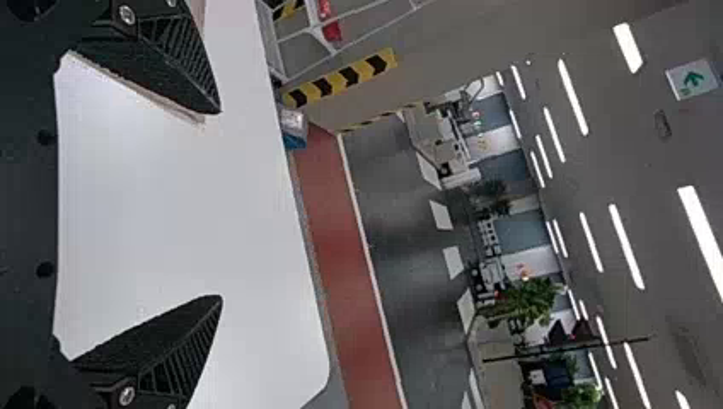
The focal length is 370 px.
Prompt: Please compare the point at (652, 215) and the point at (319, 351) and say which is nearer to the camera. Tell me briefly.
Response: The point at (319, 351) is nearer the lens.

Prompt: How much distance separates the camera from the point at (377, 314)? No need to be exact. Tell me briefly.
Response: It's roughly 3.0 meters from the lens.

Prompt: What is the depth value of the point at (413, 186)? No need to be exact. Tell me briefly.
Response: The depth is 5.8 meters.

Prompt: Is the point at (58, 322) at a shallower depth than the point at (471, 322)? (yes/no)
Response: Yes

Prompt: How far back from the lens is the point at (299, 16)? No need to be exact. Tell me briefly.
Response: Looks like 2.5 meters.

Prompt: Could you work out the distance between the point at (652, 215) and the point at (299, 16)? No need to be exact. Tell me briefly.
Response: About 4.4 meters, straight-line.

